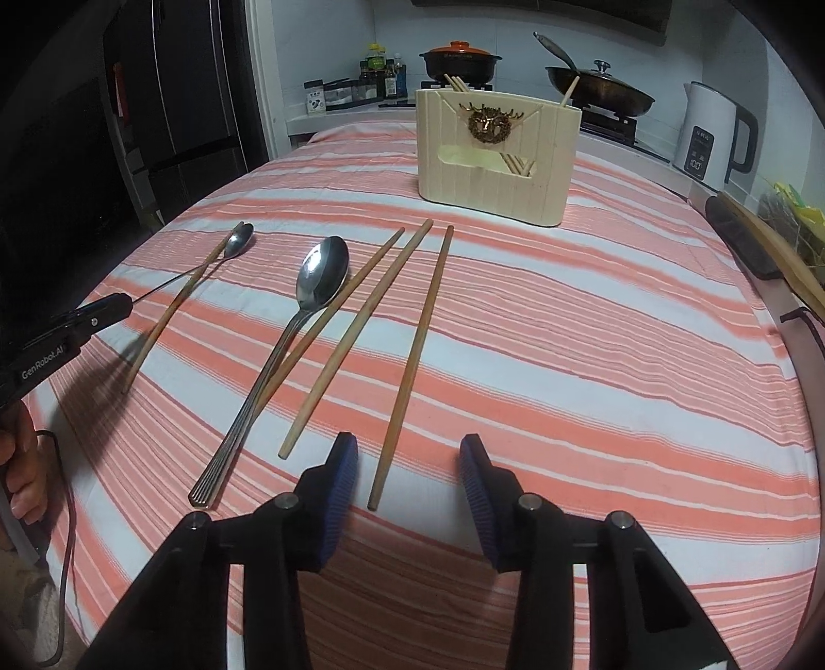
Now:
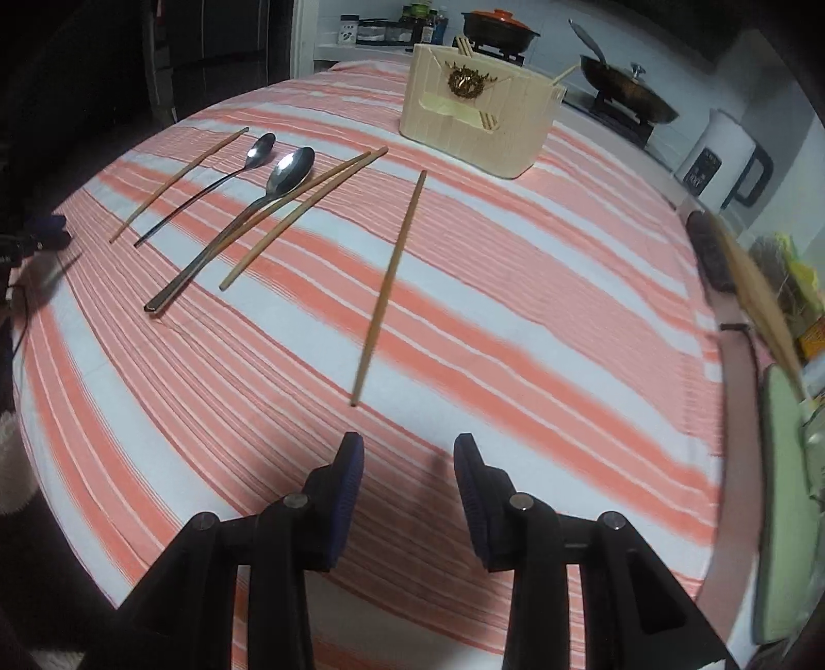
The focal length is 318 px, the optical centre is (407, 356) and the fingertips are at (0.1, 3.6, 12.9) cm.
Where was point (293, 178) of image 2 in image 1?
[329, 279]
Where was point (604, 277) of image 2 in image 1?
[682, 312]
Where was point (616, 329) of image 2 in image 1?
[712, 368]
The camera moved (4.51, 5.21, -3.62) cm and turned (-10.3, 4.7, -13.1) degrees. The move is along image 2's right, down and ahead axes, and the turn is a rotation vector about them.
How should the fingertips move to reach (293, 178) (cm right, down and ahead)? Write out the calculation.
Same point in image 1: (329, 279)
Lens distortion: too large to triangulate
Estimated depth ~ 22.6 cm
Right of the camera ~ -9.7 cm
Down from the camera ~ -15.1 cm
Offset = (right, down, depth) - fingertips = (-9.7, -15.1, 22.6) - (0.1, 3.6, 12.9) = (-9.8, -18.7, 9.7) cm
Would closing now pinch that exact spot? no
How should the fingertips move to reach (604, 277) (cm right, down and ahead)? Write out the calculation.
Same point in image 1: (682, 312)
Lens distortion: too large to triangulate
Estimated depth ~ 24.1 cm
Right of the camera ~ 17.9 cm
Down from the camera ~ -7.1 cm
Offset = (right, down, depth) - fingertips = (17.9, -7.1, 24.1) - (0.1, 3.6, 12.9) = (17.8, -10.7, 11.2) cm
Would closing now pinch that exact spot? no
